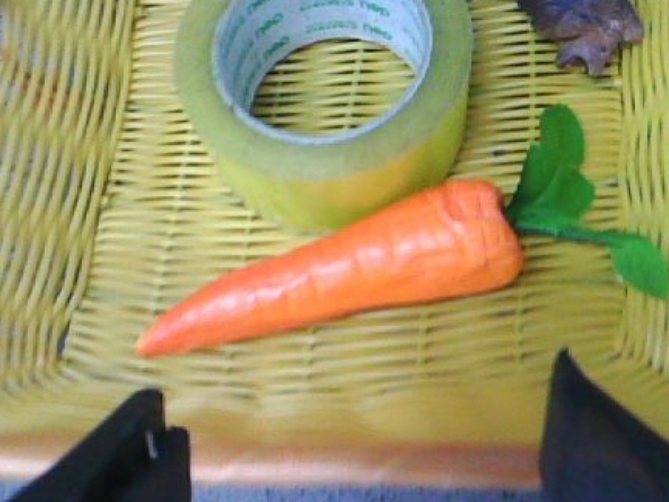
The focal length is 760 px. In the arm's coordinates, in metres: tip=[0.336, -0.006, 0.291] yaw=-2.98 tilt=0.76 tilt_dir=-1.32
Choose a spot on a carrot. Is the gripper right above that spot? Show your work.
Carrot: at (445, 241)
Going straight down, the gripper lands at: (397, 488)
Gap right in the image: about 0.019 m
Gap up in the image: about 0.081 m
Image right, in the arm's axes = (cos(yaw), sin(yaw)) = (cos(-2.98), sin(-2.98)) = (-0.987, -0.161)
Image up, in the arm's axes = (-sin(yaw), cos(yaw)) = (0.161, -0.987)
Move = gap right * image right + gap up * image up = 0.019 * (-0.987, -0.161) + 0.081 * (0.161, -0.987) = (-0.006, -0.083) m
Goal = tip + move = (0.336, -0.006) + (-0.006, -0.083) = (0.330, -0.089) m
Distance to move = sqrt((-0.006)^2 + (-0.083)^2) = 0.083 m
Lined up (within 0.02 m)? 0.083 >= 0.02, so no
